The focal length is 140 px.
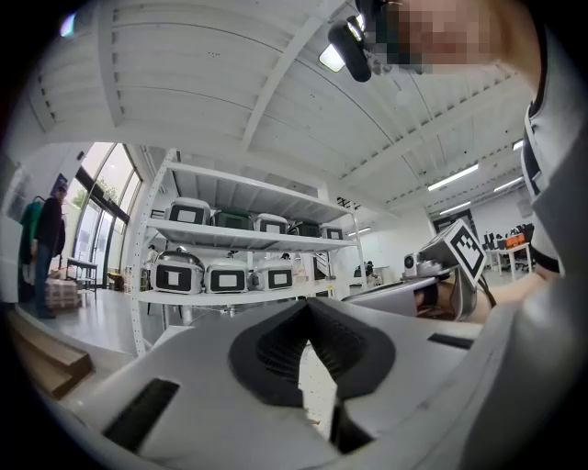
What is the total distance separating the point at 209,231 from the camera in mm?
753

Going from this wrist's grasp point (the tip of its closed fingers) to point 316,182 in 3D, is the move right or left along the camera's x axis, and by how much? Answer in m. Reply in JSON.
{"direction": "right", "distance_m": 0.259}

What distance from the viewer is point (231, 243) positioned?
1144 mm

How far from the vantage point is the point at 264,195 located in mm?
1221

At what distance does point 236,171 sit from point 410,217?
5.936 metres

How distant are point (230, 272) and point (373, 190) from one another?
338.3cm

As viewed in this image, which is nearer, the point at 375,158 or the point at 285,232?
the point at 285,232

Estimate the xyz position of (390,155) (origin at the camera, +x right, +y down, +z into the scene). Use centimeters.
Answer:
(140.5, -121.8, 177.6)

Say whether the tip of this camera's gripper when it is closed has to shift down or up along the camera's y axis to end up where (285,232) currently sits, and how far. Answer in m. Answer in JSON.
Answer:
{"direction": "up", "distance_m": 0.059}

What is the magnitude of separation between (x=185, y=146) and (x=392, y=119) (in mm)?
2635

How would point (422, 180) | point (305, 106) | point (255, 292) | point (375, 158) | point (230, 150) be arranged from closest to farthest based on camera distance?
point (255, 292) < point (305, 106) < point (230, 150) < point (375, 158) < point (422, 180)

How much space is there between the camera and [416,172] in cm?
227.7

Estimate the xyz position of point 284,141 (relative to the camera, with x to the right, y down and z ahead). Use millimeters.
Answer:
(-229, -1276, 1718)

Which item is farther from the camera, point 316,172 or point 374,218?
point 374,218

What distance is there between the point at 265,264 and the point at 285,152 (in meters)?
1.707

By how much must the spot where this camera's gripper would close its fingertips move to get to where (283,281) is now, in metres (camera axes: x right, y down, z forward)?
(-0.149, 0.339, 0.979)

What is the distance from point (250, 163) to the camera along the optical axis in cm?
171.5

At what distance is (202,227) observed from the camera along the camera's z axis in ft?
2.402

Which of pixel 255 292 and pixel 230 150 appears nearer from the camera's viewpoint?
pixel 255 292

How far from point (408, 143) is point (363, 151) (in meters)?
0.708

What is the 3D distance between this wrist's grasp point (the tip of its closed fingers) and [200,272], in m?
0.930

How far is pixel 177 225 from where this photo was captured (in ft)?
2.133

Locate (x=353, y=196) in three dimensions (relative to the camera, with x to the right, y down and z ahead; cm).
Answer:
(110.7, -77.2, 278.2)

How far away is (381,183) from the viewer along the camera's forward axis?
2736 mm

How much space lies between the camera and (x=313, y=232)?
137.2 cm

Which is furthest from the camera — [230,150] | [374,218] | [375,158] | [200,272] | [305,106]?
[374,218]

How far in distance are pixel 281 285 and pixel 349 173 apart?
2.351 metres
